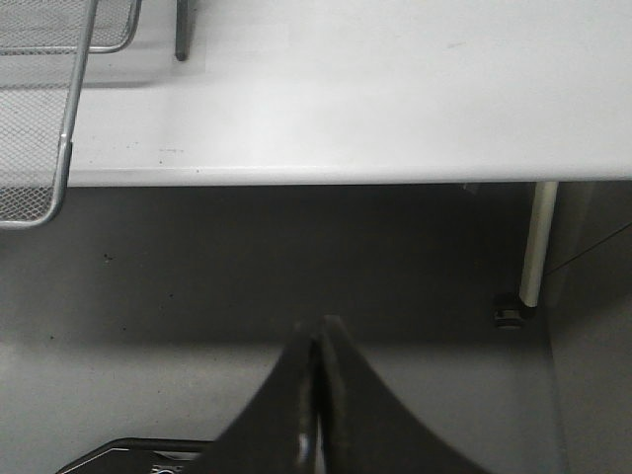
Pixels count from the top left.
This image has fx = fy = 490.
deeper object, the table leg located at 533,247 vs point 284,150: the table leg located at 533,247
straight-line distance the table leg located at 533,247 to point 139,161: 781 mm
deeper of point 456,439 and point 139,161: point 456,439
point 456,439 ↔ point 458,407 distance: 62 mm
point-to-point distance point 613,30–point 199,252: 929 mm
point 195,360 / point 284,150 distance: 800 mm
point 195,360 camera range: 1079 mm
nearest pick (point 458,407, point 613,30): point 613,30
